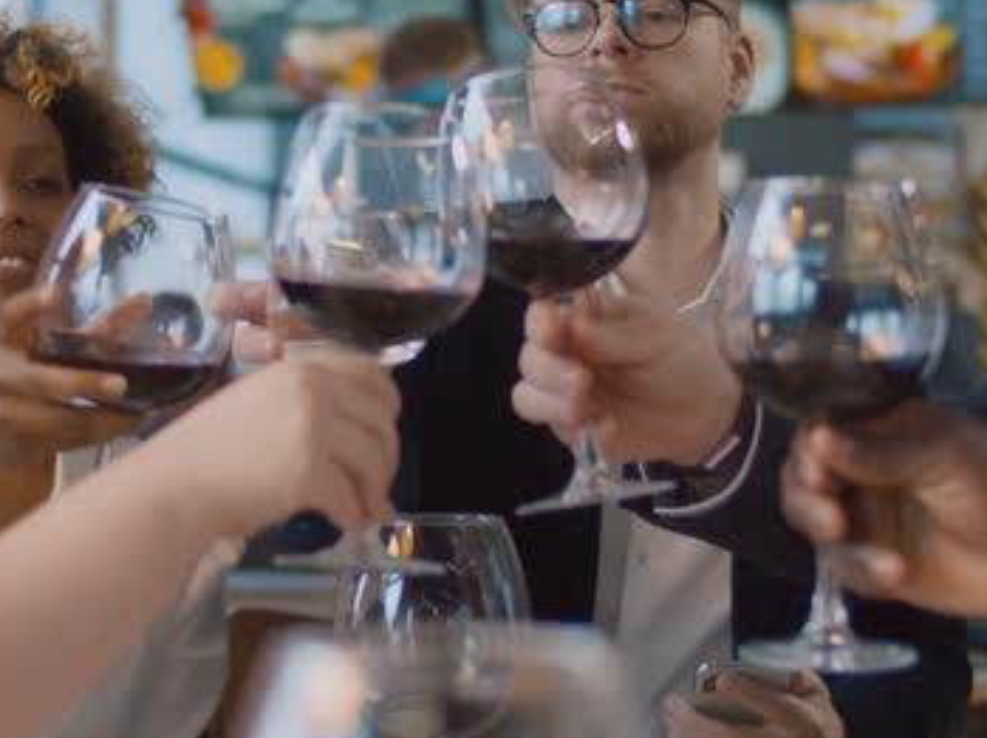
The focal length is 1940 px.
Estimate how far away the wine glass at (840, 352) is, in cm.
115.4
